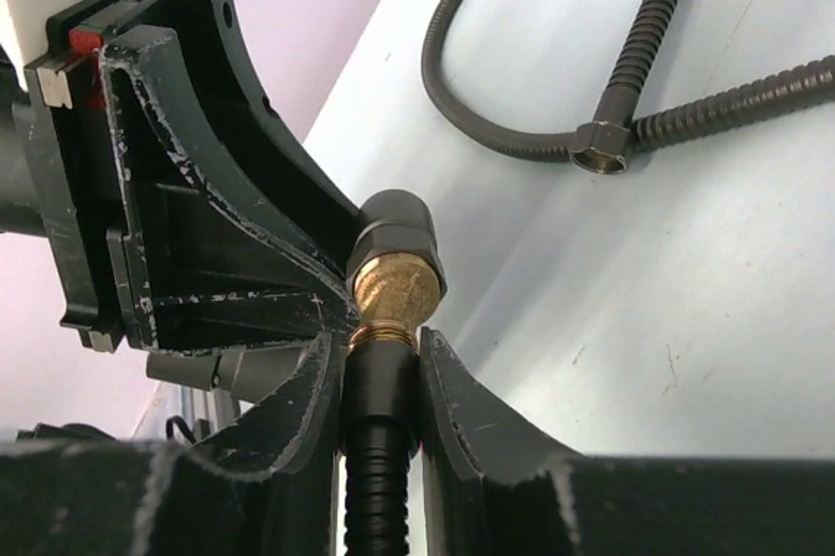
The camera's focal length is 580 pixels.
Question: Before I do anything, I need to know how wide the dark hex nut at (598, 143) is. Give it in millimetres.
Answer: roughly 21 millimetres

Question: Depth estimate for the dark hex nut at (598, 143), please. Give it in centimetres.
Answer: roughly 22.0 centimetres

